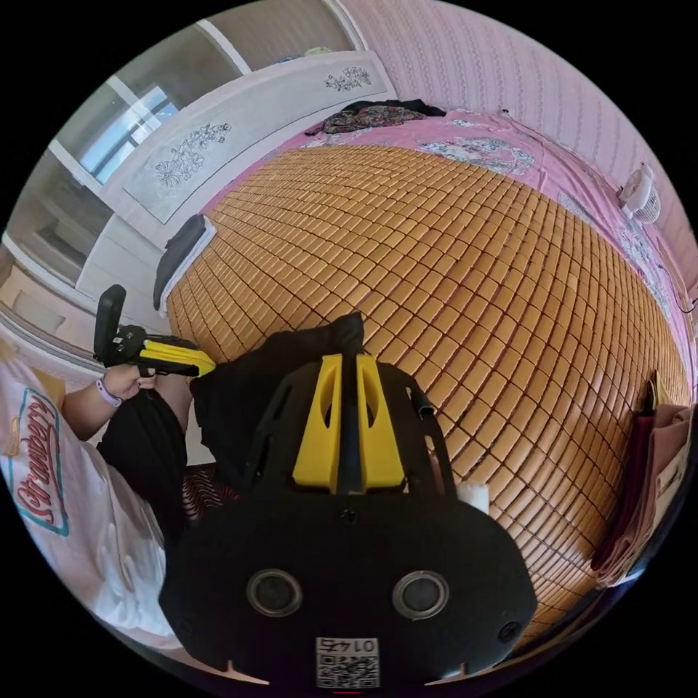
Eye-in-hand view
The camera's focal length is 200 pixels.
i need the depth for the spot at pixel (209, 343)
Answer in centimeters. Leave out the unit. 32.9
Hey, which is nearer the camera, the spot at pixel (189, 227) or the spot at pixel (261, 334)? spot at pixel (261, 334)
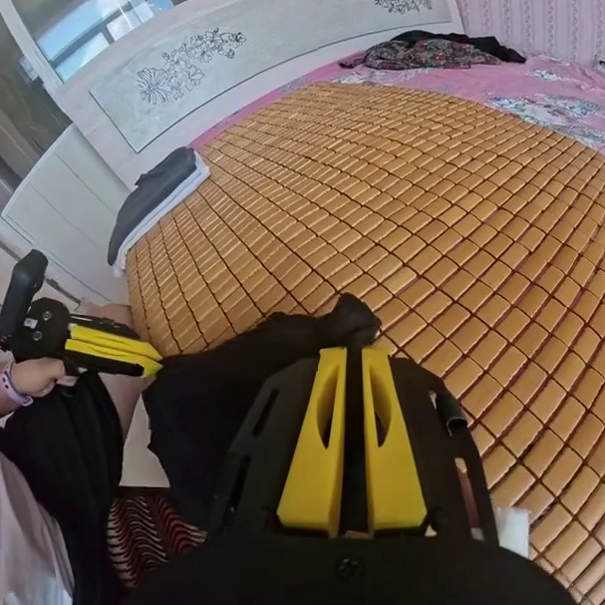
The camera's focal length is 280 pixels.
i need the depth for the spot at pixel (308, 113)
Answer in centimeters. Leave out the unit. 65.5
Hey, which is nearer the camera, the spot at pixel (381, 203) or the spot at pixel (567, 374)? spot at pixel (567, 374)
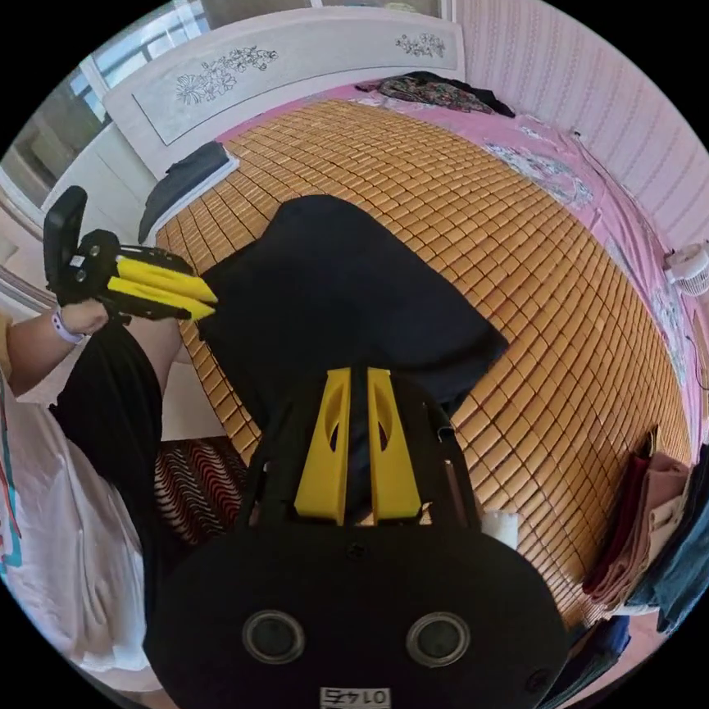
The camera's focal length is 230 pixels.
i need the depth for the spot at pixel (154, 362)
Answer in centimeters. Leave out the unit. 30.8
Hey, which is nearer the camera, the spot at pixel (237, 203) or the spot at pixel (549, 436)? spot at pixel (549, 436)
